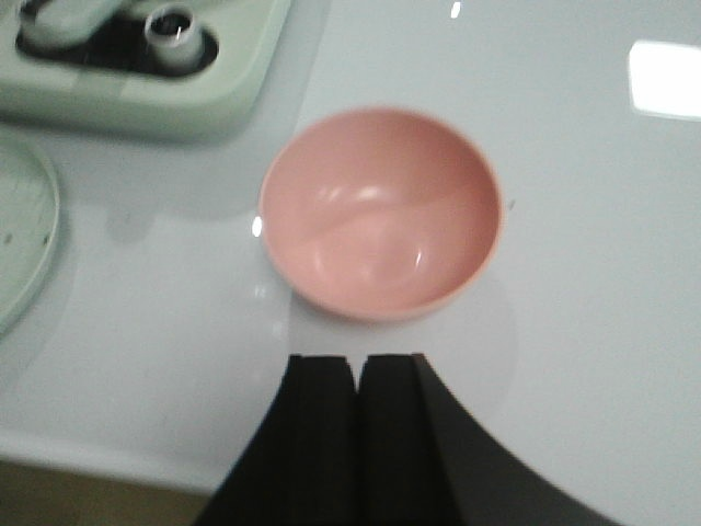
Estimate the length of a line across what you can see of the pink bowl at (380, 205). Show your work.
Real span ≈ 13.4 cm
Edge pixels: (260, 214), (502, 214)
Span in pixels = 502 − 260 = 242 px
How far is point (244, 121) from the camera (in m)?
0.41
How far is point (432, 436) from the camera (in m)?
0.08
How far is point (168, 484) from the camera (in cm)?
28.4
